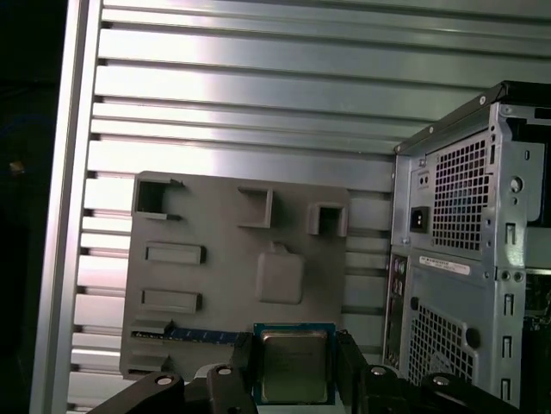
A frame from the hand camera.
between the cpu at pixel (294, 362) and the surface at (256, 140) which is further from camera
The surface at (256, 140)
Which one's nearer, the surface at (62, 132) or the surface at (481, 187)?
The surface at (481, 187)
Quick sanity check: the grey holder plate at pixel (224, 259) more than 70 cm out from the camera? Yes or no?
No
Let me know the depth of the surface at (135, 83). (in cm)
35.8 cm
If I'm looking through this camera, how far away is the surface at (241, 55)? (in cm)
35.9 cm
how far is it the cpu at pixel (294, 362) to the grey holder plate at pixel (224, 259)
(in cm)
20.8 cm
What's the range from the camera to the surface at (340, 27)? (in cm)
36.2 cm
